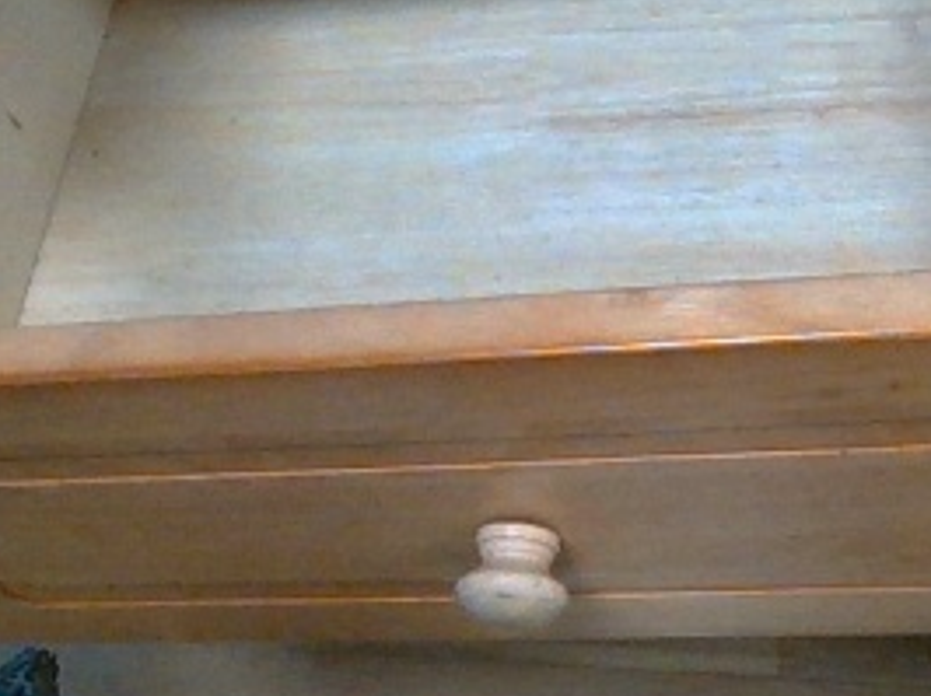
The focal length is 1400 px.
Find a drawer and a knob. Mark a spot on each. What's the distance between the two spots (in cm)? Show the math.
Drawer: pixel (565, 330), depth ≈ 24.5 cm
Knob: pixel (512, 571), depth ≈ 30.1 cm
Offset in the image plane ≈ 5.1 cm
Depth offset = 30.1 − 24.5 = 5.6 cm
Distance = √(offset in the image plane² + depth offset²) = √(5.1² + 5.6²) = 7.6 cm
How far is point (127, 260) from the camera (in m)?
0.420
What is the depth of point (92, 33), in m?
0.465
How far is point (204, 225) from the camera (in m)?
0.421
